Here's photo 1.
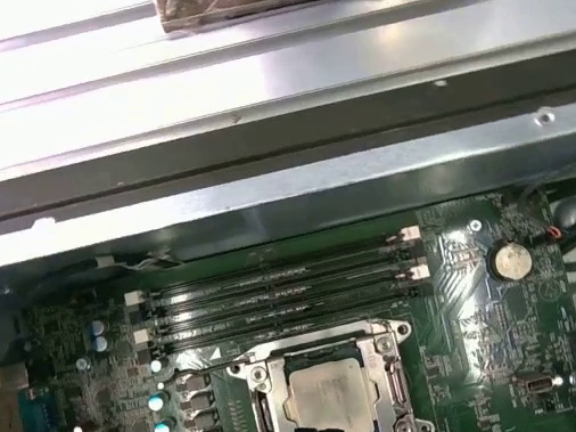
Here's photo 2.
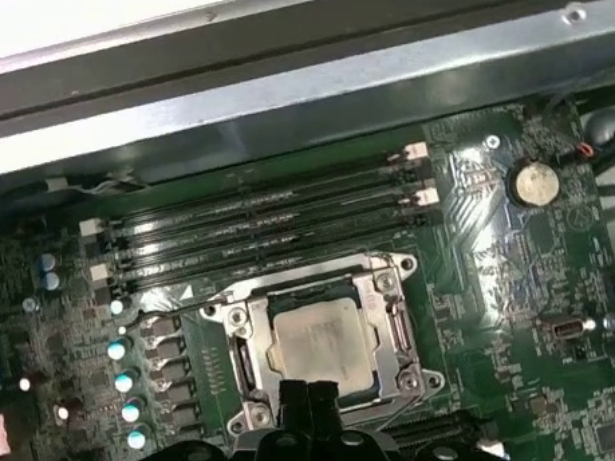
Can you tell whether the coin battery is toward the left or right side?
right
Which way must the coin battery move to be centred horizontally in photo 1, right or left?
left
